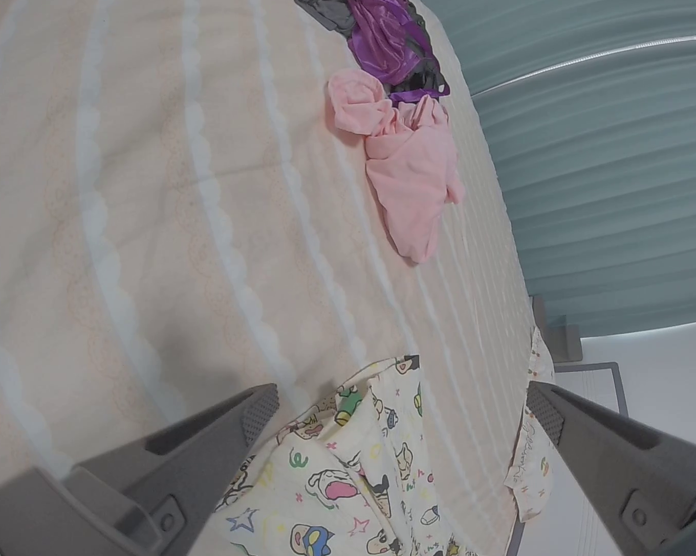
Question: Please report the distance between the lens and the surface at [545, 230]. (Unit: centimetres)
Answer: Somewhere near 121.1 centimetres.

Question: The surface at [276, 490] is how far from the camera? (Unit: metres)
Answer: The camera is 0.159 metres from the surface at [276, 490].

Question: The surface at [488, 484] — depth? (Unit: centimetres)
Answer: Depth: 46.5 centimetres.

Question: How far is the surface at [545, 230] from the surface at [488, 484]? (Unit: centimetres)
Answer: The distance is about 132.7 centimetres.

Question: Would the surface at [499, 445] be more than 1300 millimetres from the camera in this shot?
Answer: Nope.

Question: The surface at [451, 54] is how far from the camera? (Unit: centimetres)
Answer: Depth: 82.2 centimetres.

